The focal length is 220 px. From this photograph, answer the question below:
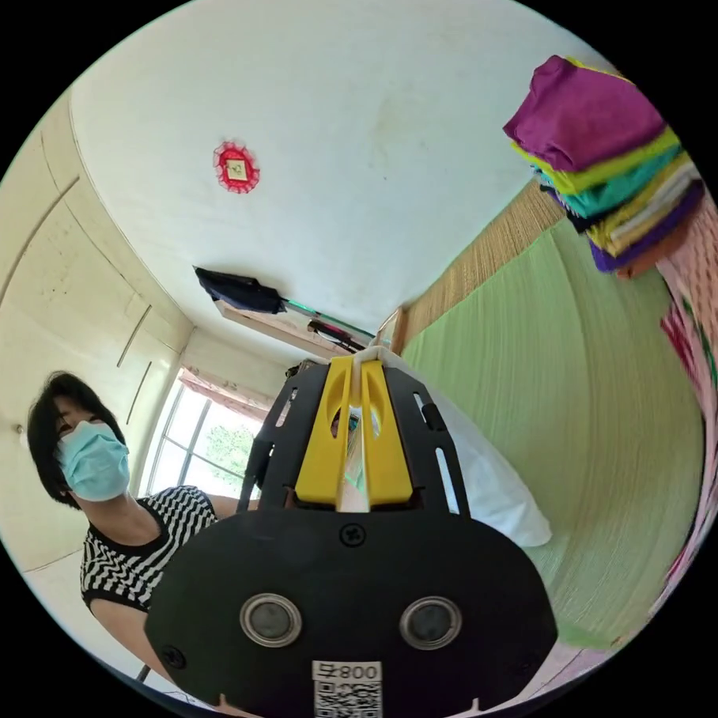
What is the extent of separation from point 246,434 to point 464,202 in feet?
11.22

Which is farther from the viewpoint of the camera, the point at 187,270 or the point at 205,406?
the point at 205,406

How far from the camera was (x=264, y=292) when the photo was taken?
4.696 feet

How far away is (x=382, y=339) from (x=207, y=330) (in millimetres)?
2906

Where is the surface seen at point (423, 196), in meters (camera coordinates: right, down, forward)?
(0.222, -0.554, 0.631)

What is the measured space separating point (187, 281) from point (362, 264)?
1733mm

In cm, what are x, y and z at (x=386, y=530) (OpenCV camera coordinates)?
(0.7, 4.2, 4.5)

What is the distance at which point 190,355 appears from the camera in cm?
284.2

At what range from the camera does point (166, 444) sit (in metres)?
2.56

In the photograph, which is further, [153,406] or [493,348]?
[153,406]

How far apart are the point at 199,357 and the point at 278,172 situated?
124.07 inches

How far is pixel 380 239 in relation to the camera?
865 millimetres

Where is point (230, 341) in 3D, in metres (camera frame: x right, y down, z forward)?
(-1.920, -0.266, 3.009)

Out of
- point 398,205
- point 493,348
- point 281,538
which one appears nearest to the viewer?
point 281,538

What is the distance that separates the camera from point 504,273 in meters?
0.52

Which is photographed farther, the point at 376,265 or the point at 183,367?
the point at 183,367

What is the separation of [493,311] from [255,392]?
3.09 metres

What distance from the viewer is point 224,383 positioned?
2844 mm

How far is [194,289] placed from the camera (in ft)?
5.79

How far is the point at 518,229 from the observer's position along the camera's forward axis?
48.7 cm

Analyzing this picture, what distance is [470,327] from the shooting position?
2.001 feet

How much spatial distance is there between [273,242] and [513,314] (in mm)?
1105

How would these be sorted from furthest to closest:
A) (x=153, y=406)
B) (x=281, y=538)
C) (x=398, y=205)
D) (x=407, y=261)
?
(x=153, y=406) > (x=407, y=261) > (x=398, y=205) > (x=281, y=538)
